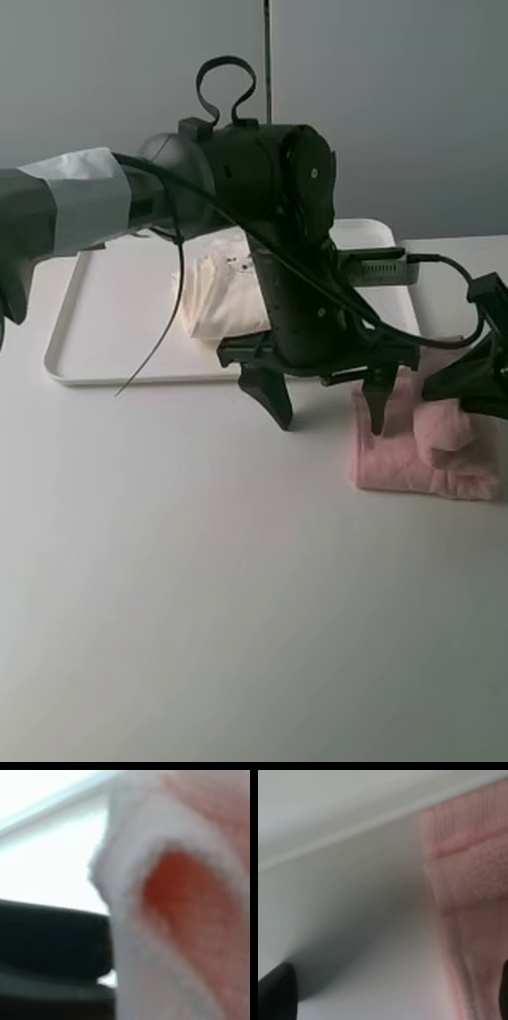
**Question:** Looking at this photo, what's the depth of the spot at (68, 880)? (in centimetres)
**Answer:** 25.3 centimeters

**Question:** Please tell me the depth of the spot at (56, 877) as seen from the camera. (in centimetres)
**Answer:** 25.9 centimeters

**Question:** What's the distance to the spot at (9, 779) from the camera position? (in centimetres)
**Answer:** 27.3 centimeters

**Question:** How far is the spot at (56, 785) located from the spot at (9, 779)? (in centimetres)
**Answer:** 3.2 centimeters

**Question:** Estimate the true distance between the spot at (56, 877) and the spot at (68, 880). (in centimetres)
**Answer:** 0.8 centimeters

